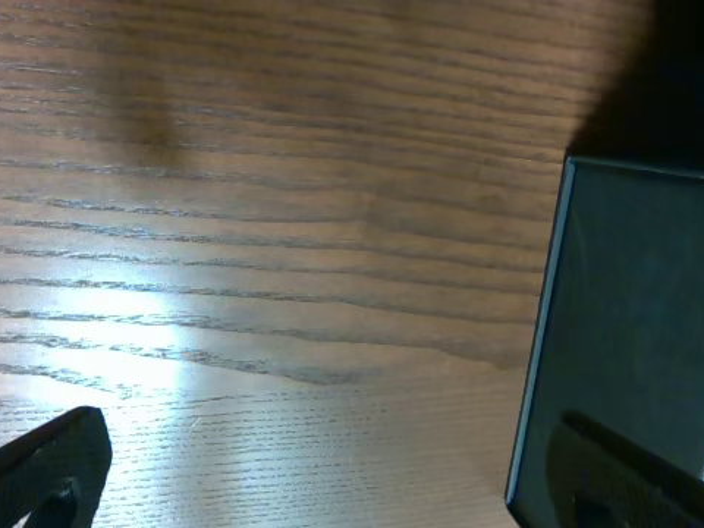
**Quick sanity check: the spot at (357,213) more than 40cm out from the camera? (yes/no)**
no

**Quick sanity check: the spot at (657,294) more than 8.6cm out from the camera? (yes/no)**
yes

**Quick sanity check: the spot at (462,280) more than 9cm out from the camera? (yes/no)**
yes

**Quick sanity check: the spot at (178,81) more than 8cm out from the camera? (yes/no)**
yes

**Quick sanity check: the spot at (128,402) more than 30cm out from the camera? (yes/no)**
no

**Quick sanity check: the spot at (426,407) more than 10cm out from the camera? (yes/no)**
yes

